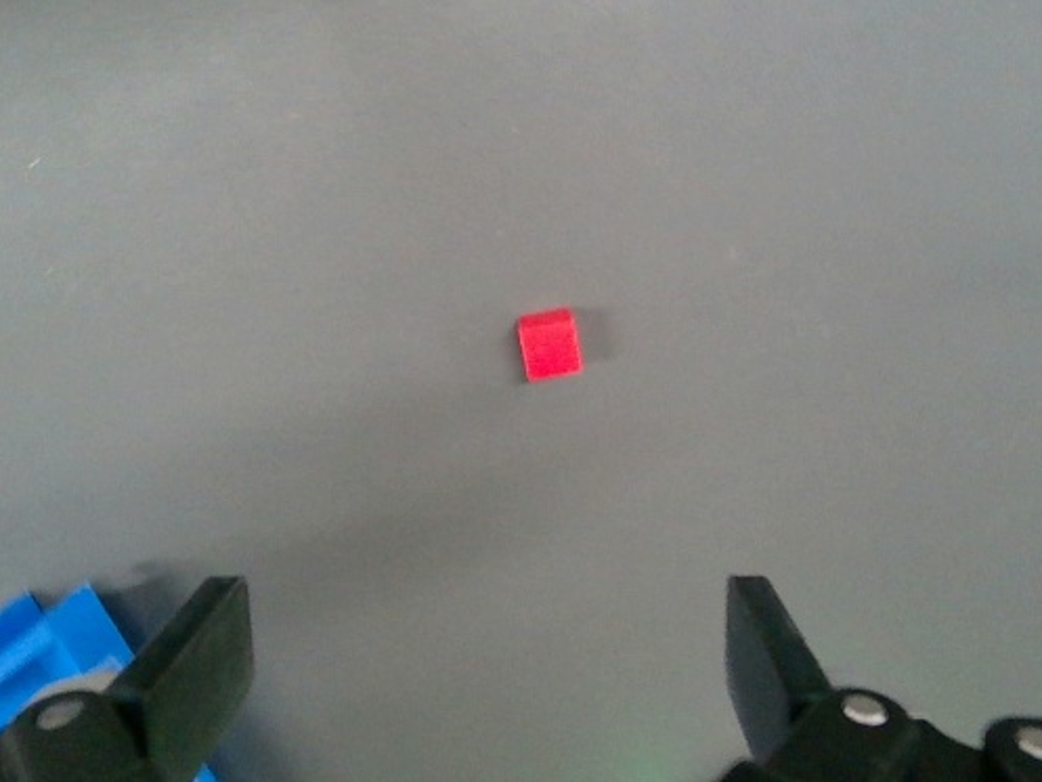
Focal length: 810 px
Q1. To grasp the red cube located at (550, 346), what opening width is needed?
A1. The width of the red cube located at (550, 346) is 37 mm.

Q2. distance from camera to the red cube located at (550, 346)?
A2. The distance from the camera to the red cube located at (550, 346) comes out to 526 mm.

